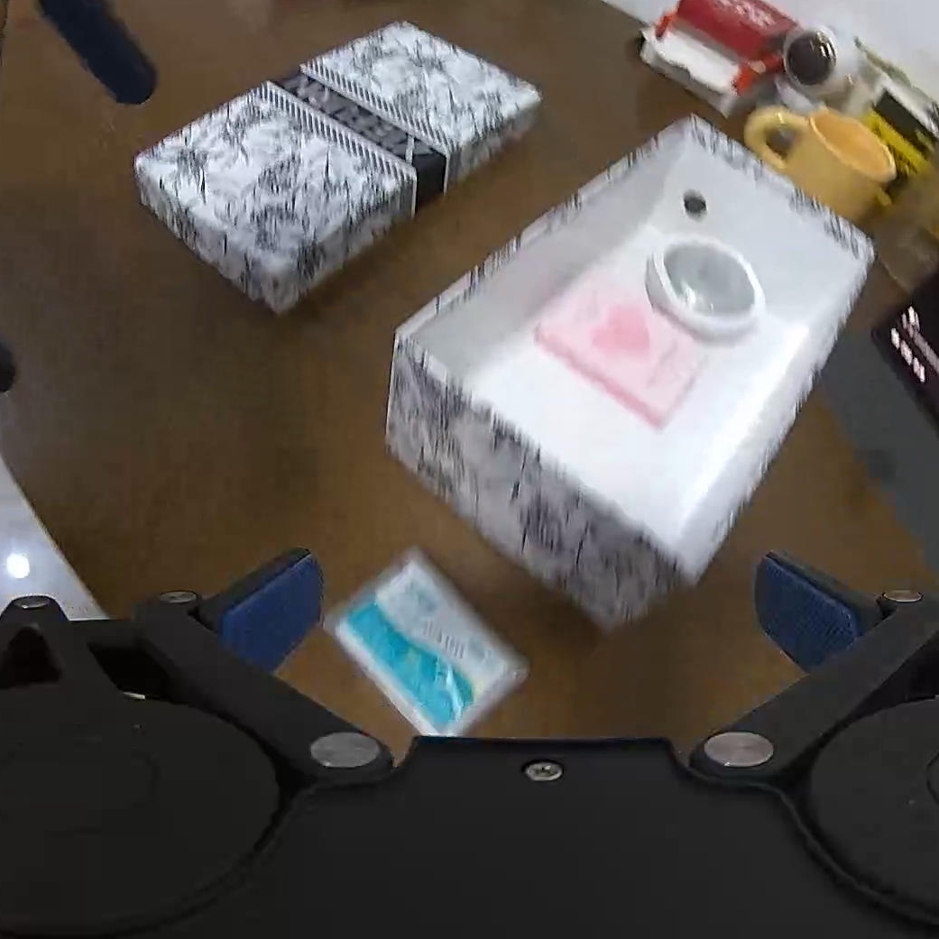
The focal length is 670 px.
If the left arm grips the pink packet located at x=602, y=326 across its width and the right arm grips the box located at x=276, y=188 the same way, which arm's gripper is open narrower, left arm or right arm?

left arm

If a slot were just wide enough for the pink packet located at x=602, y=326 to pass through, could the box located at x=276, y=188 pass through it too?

no

